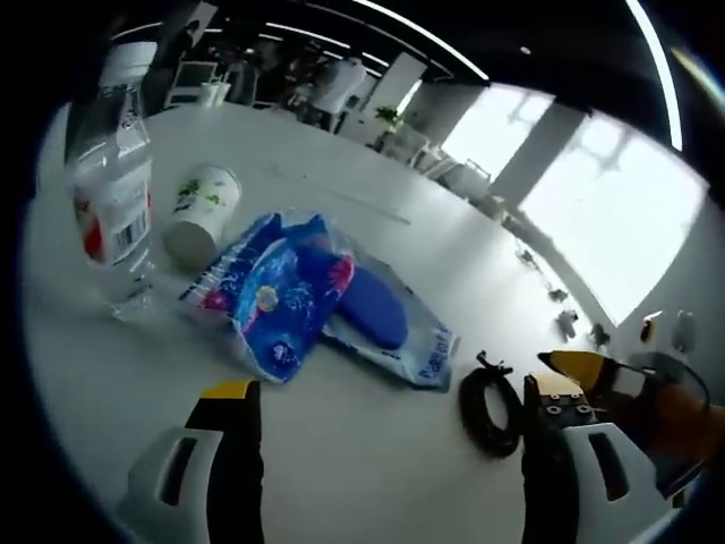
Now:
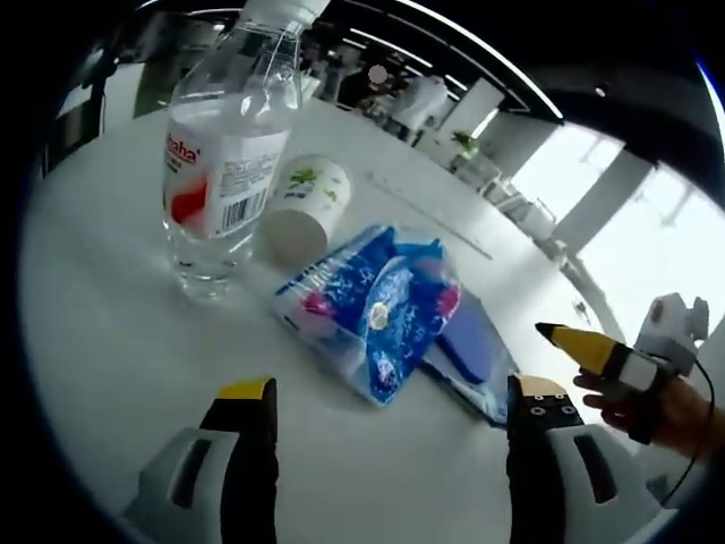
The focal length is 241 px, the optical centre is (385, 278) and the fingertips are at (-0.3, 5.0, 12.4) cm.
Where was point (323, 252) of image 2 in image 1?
[215, 251]
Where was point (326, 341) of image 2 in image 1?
[222, 333]
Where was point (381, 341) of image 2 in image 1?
[271, 323]
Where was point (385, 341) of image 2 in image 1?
[276, 322]
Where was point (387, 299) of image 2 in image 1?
[274, 282]
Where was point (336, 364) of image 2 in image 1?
[233, 351]
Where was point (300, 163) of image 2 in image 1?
[187, 176]
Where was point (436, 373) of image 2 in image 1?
[340, 344]
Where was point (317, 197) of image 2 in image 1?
[200, 204]
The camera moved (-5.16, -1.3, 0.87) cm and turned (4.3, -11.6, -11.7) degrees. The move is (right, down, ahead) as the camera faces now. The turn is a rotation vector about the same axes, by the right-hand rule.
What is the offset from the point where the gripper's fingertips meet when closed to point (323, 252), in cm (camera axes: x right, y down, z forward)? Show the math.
In image 1: (215, 251)
Lens distortion: too large to triangulate
Depth by eye: about 17.7 cm
Right of the camera: about -4.7 cm
Down from the camera: about -2.0 cm
From the fingertips = (right, down, depth) - fingertips = (-4.7, -2.0, 17.7) - (-0.3, 5.0, 12.4) = (-4.4, -7.0, 5.3) cm
Between the fingers? no
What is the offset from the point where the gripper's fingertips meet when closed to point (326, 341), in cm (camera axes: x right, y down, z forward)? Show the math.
In image 1: (222, 333)
Lens distortion: too large to triangulate
Depth by eye: about 13.9 cm
Right of the camera: about -3.5 cm
Down from the camera: about 3.8 cm
From the fingertips = (right, down, depth) - fingertips = (-3.5, 3.8, 13.9) - (-0.3, 5.0, 12.4) = (-3.2, -1.2, 1.5) cm
Between the fingers? maybe
